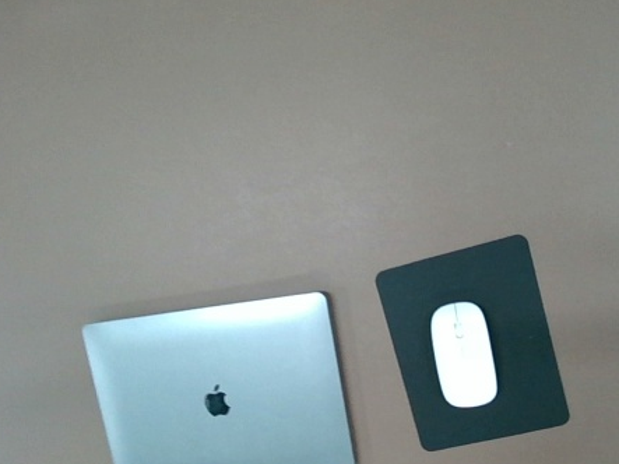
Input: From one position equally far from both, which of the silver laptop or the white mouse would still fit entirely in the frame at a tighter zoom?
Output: The white mouse.
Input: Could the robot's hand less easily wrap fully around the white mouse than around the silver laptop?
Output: No.
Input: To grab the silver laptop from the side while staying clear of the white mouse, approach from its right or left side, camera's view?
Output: Left.
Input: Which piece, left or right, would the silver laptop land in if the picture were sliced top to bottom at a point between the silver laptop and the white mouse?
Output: Left.
